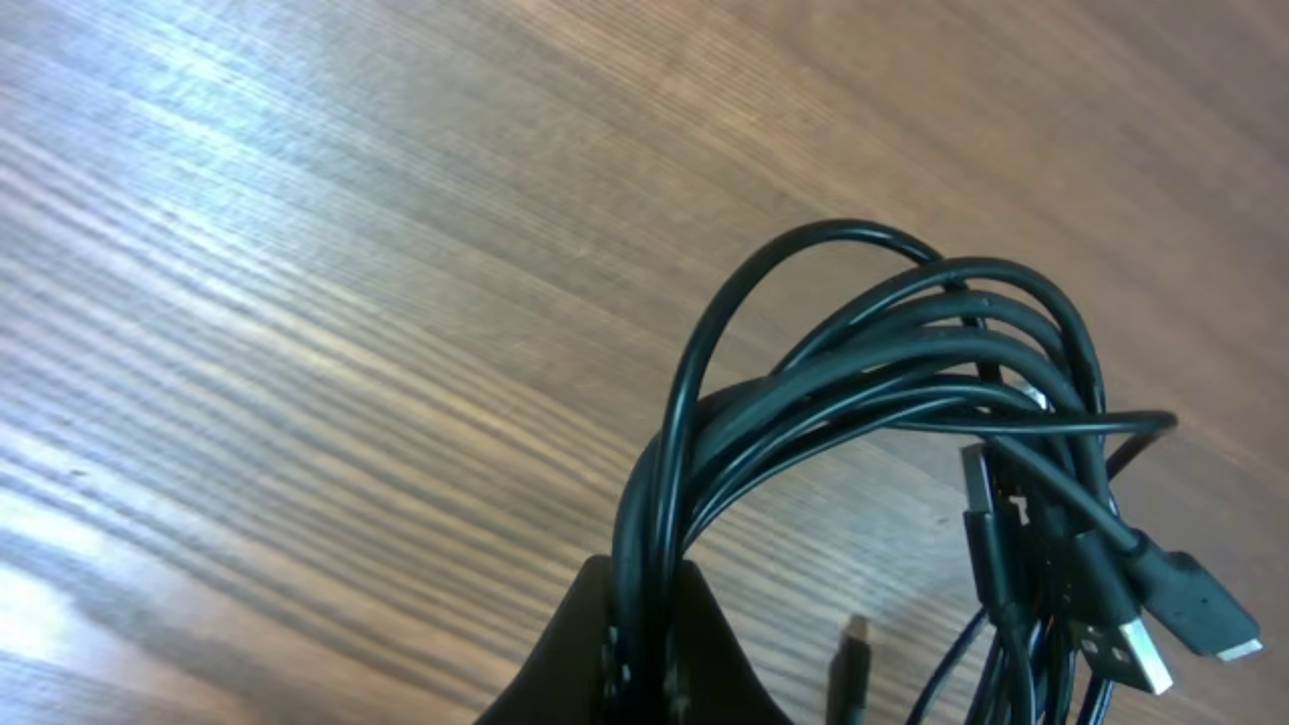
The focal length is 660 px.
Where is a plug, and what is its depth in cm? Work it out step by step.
Position in the image: (1183, 595)
Opposite edges: (1167, 625), (1212, 577)
Apparent size = sqrt((1212 - 1167)**2 + (625 - 577)**2) = 66 px
Actual size ~ 1.2 cm
Distance = focal length * actual size / apparent size = 660 * 1.2 / 66 = 12.0 cm
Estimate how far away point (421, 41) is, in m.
0.236
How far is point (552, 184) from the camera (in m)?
0.248
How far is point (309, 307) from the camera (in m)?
0.228
